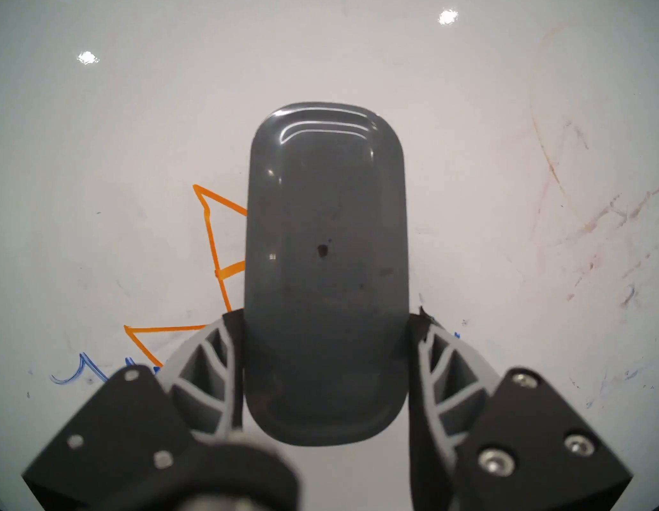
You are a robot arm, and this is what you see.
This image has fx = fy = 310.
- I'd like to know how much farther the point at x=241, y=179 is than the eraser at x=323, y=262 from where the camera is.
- 2.5 inches
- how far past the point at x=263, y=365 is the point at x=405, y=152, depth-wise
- 2.7 inches
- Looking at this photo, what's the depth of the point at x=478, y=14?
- 6.9 inches
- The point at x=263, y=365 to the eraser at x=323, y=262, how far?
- 1.6 inches
